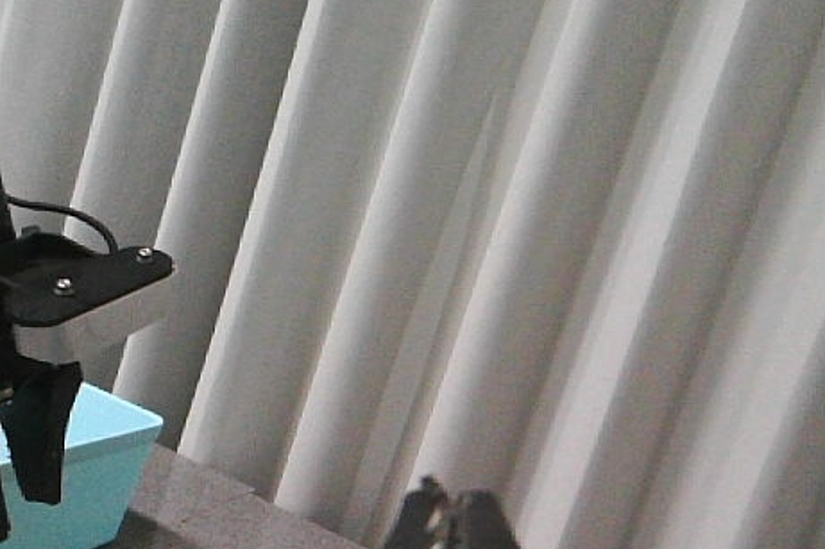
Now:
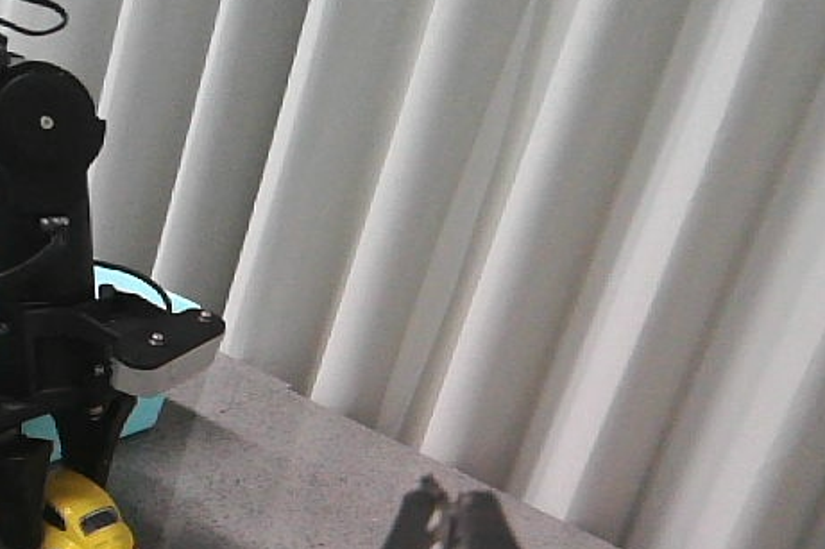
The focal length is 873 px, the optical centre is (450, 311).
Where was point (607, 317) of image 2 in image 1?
[567, 418]
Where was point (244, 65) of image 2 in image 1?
[211, 174]
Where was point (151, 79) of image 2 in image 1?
[119, 187]
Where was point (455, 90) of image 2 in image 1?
[415, 199]
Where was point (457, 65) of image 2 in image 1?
[417, 176]
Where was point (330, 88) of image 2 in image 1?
[294, 197]
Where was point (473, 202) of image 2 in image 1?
[435, 305]
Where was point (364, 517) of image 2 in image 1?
out of view
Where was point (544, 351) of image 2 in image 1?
[507, 451]
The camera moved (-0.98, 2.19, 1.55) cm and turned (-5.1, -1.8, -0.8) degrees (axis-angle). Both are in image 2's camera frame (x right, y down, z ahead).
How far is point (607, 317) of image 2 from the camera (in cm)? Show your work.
In image 1: (567, 418)
Lens distortion: small
With the camera's turn undone = (567, 418) rotated by (5.1, 1.8, 0.8) degrees = (593, 342)
Disparity in y = 342 - 317 = 25 px
Pixels from centre = 342 - 311 = 31 px
Depth = (focal length * move down - pixels from centre * move ahead) / disparity = (873 * 2.19 - 31 * 1.55) / 25 = (1911.87 - 48.05) / 25 = 1863.82 / 25 = 74.6 cm
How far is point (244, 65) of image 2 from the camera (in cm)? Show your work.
In image 1: (211, 174)
Lens distortion: small
With the camera's turn undone = (211, 174) rotated by (5.1, 1.8, 0.8) degrees = (239, 91)
Disparity in y = 91 - 65 = 26 px
Pixels from centre = 91 - 311 = -220 px
Depth = (focal length * move down - pixels from centre * move ahead) / disparity = (873 * 2.19 - (-220) * 1.55) / 26 = (1911.87 - (-341)) / 26 = 2252.87 / 26 = 86.6 cm
